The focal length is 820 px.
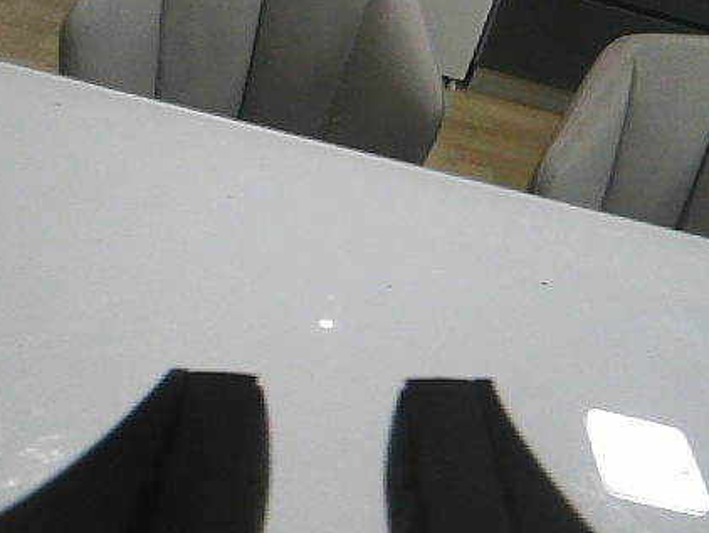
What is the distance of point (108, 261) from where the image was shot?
2.010ft

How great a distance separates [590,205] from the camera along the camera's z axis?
1061 mm

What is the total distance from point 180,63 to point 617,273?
615 mm

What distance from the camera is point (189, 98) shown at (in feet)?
3.602

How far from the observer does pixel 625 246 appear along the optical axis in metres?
0.867

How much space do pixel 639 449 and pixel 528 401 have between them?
83mm

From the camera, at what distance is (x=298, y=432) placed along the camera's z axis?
52.2 cm

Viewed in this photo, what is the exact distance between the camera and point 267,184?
0.774 meters

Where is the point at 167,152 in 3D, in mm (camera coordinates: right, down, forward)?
(-176, -108, 770)

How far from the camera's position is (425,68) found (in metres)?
1.061

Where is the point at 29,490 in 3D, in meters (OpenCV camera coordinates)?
(-0.171, 0.117, 0.436)

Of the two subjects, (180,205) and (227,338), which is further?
(180,205)

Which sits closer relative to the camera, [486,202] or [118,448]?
[118,448]

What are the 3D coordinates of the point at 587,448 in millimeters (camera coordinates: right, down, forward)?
(163, 127, 588)

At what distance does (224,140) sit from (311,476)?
0.425m

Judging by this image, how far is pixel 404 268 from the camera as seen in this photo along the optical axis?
71.8 centimetres

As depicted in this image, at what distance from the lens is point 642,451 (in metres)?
0.601

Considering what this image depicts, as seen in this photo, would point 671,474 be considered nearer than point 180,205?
Yes

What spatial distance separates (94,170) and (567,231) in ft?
1.550

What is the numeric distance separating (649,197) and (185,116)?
62.2 centimetres

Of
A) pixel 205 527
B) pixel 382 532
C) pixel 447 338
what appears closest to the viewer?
pixel 205 527

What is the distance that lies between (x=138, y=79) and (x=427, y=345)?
605 millimetres

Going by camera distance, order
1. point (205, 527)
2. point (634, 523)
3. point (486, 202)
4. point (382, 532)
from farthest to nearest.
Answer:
point (486, 202), point (634, 523), point (382, 532), point (205, 527)
